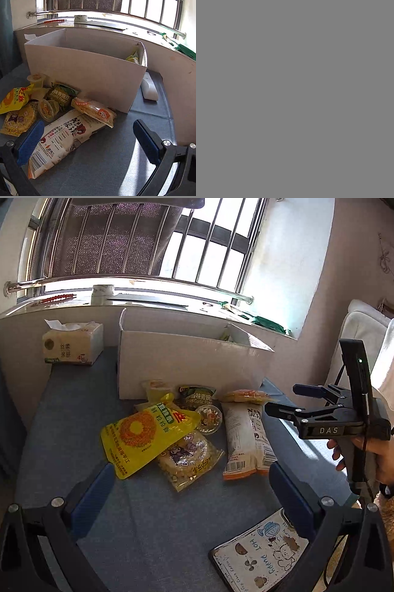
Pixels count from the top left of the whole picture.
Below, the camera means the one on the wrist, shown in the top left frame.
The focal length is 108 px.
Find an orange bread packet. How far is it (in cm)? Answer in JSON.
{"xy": [94, 110], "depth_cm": 15.4}
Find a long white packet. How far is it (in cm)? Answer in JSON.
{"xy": [63, 140], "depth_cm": 14.3}
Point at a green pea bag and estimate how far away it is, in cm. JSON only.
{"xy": [61, 95], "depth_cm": 22.3}
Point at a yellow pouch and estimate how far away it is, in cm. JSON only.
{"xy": [13, 99], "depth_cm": 19.8}
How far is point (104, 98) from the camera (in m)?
0.228
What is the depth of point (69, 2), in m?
0.694
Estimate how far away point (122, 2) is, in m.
0.589
